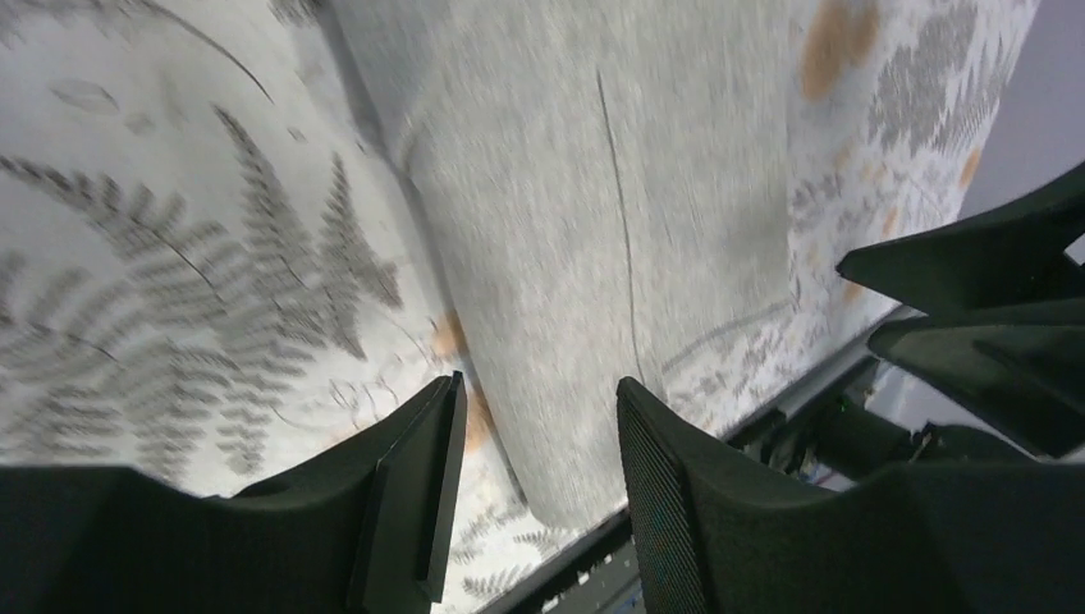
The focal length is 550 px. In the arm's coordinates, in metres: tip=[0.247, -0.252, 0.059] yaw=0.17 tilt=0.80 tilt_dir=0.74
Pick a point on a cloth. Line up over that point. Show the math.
Cloth: pixel (122, 69)
Going straight down, the gripper lands at: (440, 317)
Gap right in the image ≈ -0.066 m
Gap up in the image ≈ 0.078 m
Image right, in the arm's axes = (cos(yaw), sin(yaw)) = (cos(0.17), sin(0.17)) = (0.986, 0.169)
Image up, in the arm's axes = (-sin(yaw), cos(yaw)) = (-0.169, 0.986)
Move = gap right × image right + gap up × image up = -0.066 × (0.986, 0.169) + 0.078 × (-0.169, 0.986) = (-0.078, 0.066) m
Target = tip + move = (0.247, -0.252) + (-0.078, 0.066) = (0.169, -0.186) m
Distance to move = √((-0.078)² + 0.066²) = 0.102 m
Lined up already (within 0.02 m)? 0.102 ≥ 0.02, so no
